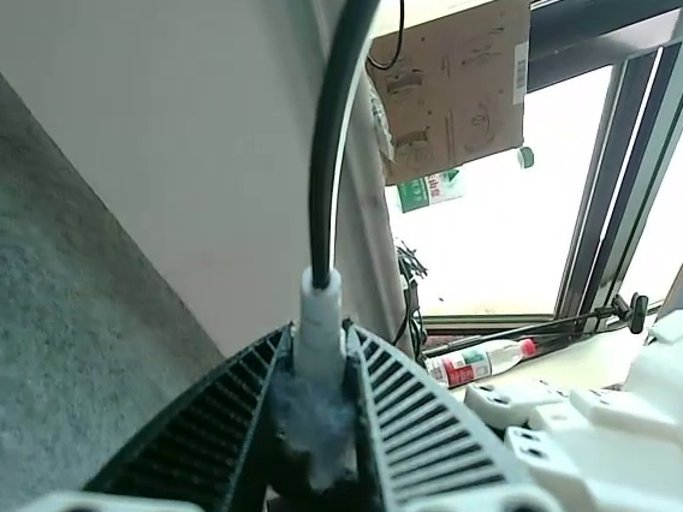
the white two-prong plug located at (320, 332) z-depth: 4.6 inches
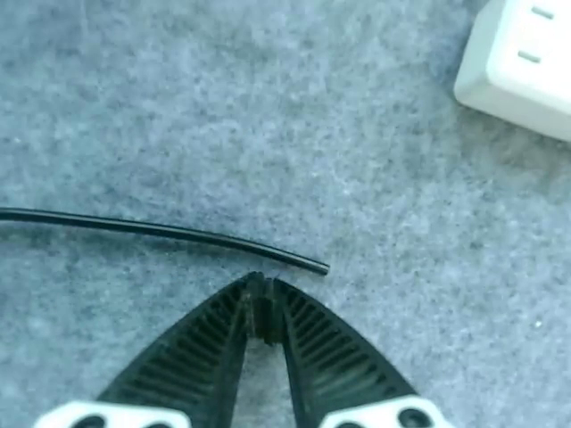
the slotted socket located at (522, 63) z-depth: 5.1 inches
